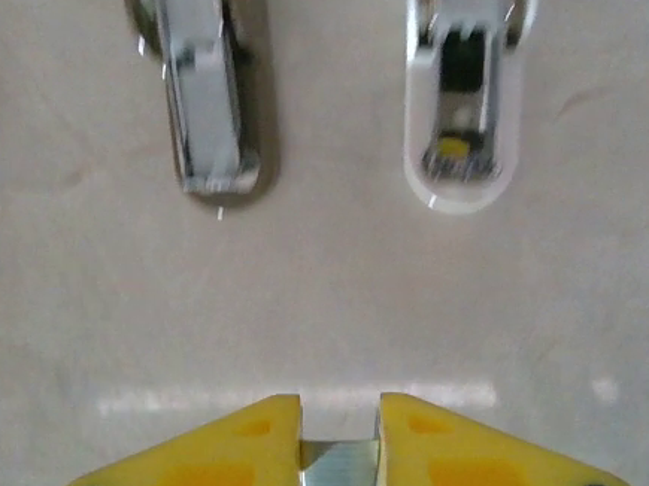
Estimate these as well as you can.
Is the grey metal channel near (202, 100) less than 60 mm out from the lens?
nope

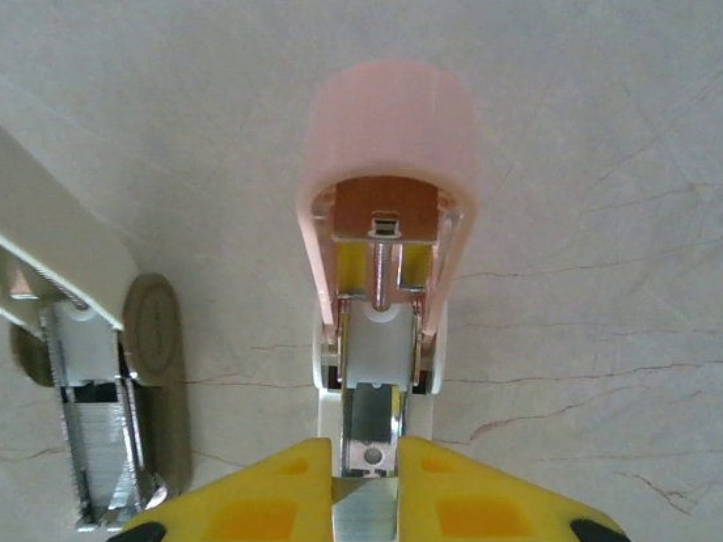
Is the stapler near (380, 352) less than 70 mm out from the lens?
nope

